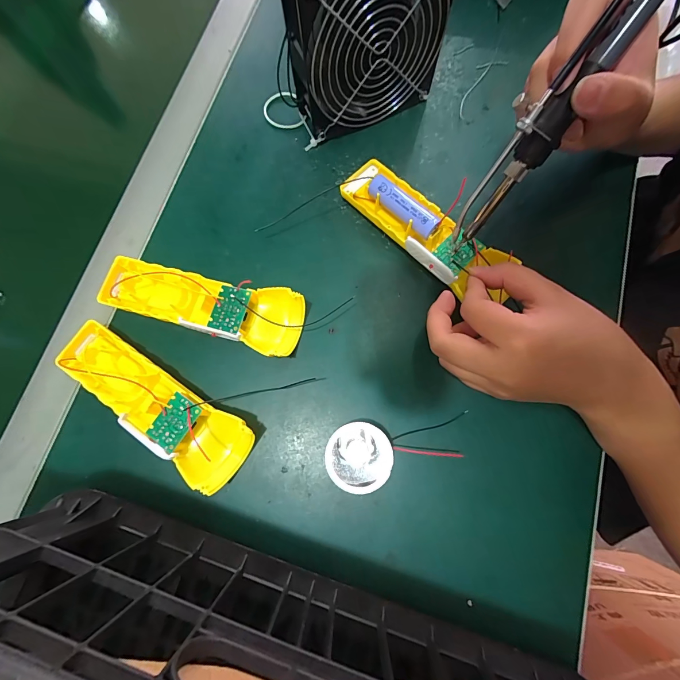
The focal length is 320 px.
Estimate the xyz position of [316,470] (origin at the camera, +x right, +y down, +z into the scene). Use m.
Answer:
(-0.017, 0.098, 0.242)

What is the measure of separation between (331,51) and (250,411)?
0.271m

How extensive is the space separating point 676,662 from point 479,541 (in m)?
0.383

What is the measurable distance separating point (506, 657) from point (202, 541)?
20.9 cm

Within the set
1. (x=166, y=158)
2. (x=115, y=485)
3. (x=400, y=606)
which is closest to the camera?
(x=400, y=606)

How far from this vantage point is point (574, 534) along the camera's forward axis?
9.17 inches

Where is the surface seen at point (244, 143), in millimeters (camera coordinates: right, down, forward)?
(-90, -187, 307)

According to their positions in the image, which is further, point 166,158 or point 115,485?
point 166,158

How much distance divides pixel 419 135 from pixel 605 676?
61.6 centimetres

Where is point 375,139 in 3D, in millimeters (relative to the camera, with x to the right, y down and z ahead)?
(34, -189, 305)

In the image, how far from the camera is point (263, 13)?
1.091 ft

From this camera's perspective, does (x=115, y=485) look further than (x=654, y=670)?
No

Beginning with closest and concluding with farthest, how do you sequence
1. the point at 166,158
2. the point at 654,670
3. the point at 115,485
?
1. the point at 115,485
2. the point at 166,158
3. the point at 654,670

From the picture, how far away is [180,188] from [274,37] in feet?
0.610

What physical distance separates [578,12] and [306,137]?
0.684ft

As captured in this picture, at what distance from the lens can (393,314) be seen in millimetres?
269

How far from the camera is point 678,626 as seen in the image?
16.94 inches

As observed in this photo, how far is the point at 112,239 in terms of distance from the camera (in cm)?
28.8

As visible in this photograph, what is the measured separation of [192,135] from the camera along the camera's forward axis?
0.311m

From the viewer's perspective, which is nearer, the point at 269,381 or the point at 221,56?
the point at 269,381

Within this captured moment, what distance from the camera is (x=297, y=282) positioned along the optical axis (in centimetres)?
27.4

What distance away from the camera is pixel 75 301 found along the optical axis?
275mm

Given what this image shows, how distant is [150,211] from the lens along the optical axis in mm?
297
